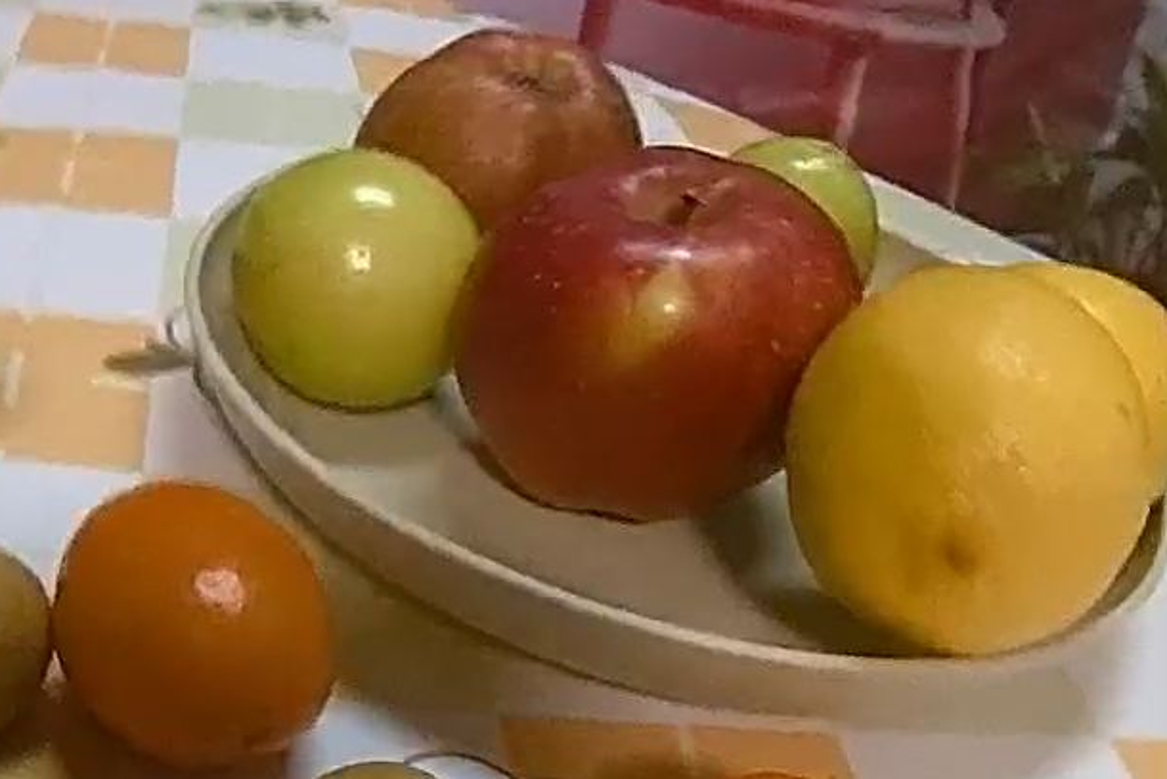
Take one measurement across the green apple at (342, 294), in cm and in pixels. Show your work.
Physical span ≈ 4.7 cm
Edge pixels: (315, 400), (379, 152)
Apparent span = √((379 - 315)² + (400 - 152)²) = 256 px
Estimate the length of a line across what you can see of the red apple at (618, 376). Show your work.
Physical span ≈ 6.4 cm
Edge pixels: (555, 503), (727, 162)
Apparent span = √((727 - 555)² + (503 - 162)²) = 382 px
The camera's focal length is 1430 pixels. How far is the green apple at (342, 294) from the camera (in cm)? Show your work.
Depth = focal length × physical span / apparent span = 1430 × 4.7 / 256 = 26.3 cm
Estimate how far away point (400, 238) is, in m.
0.246
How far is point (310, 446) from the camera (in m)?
0.256
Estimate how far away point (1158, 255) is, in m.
1.015
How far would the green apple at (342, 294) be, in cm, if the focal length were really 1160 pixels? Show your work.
Depth = focal length × physical span / apparent span = 1160 × 4.7 / 256 = 21.3 cm
